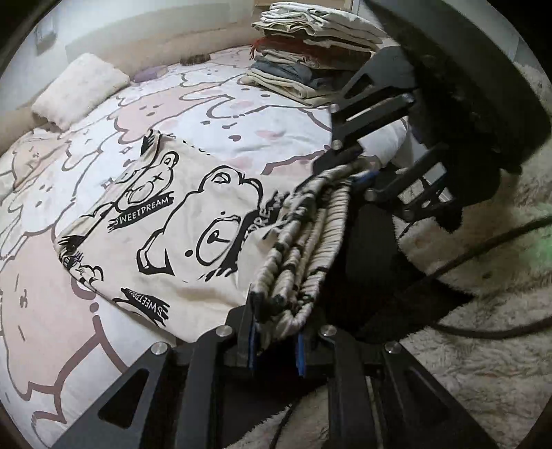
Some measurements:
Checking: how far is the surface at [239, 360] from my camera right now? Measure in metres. 0.067 m
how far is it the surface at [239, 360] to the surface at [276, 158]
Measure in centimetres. 28.3 cm
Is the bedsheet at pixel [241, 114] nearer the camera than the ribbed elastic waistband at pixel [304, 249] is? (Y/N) N
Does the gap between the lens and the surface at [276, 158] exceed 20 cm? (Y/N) Y
